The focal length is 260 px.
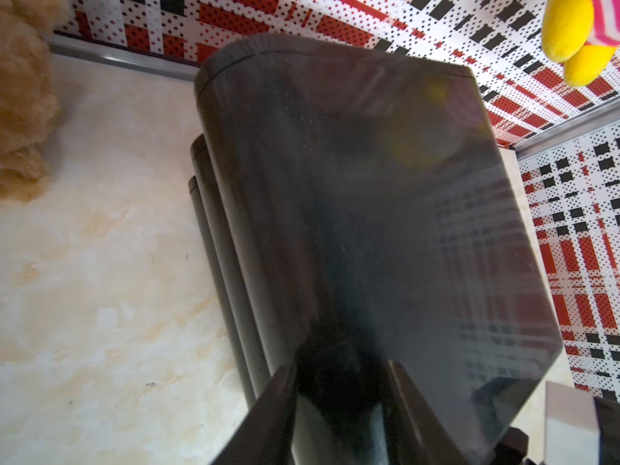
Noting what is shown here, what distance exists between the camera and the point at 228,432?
23.2 cm

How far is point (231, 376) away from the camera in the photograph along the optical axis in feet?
0.788

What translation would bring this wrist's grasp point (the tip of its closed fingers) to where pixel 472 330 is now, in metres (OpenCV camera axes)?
(0.073, -0.003, 0.030)

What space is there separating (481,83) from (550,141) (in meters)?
0.305

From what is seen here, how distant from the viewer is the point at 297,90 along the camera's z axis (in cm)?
11.5

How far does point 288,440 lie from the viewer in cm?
7.7

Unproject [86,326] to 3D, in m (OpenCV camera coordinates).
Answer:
(-0.162, 0.065, 0.211)

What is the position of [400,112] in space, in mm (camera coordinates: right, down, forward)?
(49, -61, 136)

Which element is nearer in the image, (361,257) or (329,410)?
(329,410)

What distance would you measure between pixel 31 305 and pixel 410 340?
0.252m

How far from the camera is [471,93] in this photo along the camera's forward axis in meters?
0.169

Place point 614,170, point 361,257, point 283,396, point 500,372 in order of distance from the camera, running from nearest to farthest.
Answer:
point 283,396
point 361,257
point 500,372
point 614,170

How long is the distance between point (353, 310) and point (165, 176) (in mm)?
230

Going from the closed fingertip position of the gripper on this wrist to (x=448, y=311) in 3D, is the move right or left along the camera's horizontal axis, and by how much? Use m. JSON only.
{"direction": "right", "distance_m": 0.057}

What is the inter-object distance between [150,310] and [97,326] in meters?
0.033

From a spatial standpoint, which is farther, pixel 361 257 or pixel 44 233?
pixel 44 233

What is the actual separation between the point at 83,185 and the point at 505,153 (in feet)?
2.278

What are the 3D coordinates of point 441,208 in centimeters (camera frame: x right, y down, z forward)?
(7.2, -1.2, 13.5)

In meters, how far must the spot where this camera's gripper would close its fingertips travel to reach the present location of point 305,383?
0.018

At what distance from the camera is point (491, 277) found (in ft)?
0.465

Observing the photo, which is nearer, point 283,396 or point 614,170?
point 283,396

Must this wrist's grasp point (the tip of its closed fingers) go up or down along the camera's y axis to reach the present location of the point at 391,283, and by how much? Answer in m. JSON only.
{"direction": "up", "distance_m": 0.029}

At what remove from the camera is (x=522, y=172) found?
0.601 metres

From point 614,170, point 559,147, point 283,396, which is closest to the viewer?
point 283,396

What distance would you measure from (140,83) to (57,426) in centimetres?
26.3

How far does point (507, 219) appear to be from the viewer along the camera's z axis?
16.1 cm

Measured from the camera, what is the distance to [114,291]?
0.725ft
